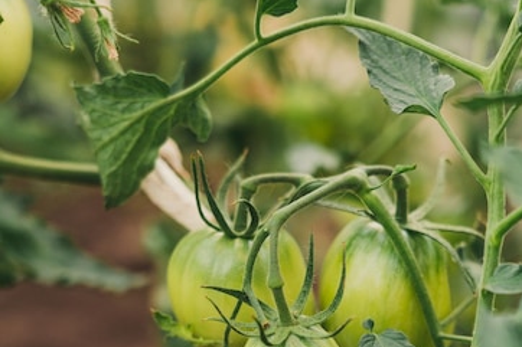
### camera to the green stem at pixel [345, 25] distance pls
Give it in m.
0.600 meters

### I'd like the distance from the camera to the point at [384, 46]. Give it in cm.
60.8 centimeters

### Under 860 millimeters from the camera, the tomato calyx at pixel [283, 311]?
Yep

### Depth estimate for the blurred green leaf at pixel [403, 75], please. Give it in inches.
23.7 inches

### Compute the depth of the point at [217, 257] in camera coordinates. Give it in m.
0.636 meters

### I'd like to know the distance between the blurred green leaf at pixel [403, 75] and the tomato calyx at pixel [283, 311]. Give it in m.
0.099 meters

